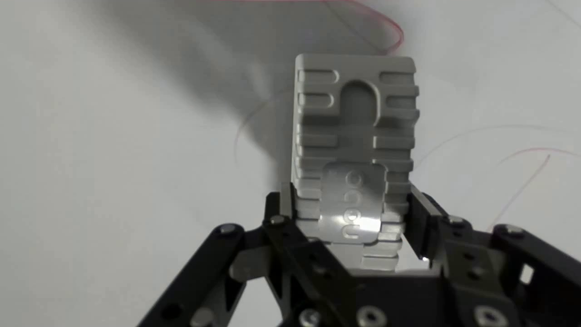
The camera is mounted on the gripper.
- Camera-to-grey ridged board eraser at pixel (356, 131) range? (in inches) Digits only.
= 6
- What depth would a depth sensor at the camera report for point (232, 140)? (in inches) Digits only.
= 8
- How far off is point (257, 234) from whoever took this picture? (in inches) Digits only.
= 5
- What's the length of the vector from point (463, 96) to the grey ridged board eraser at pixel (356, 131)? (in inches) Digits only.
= 4
